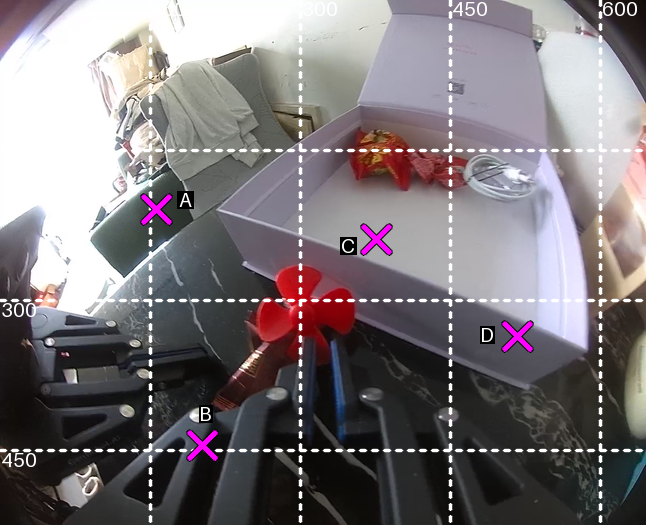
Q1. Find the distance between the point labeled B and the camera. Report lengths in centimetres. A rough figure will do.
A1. 5

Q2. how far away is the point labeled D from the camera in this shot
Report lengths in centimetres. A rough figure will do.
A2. 8

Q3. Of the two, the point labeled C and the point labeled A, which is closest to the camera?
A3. point labeled C

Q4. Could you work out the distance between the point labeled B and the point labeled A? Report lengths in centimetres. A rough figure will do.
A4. 96

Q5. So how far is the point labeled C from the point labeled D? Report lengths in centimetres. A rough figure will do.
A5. 13

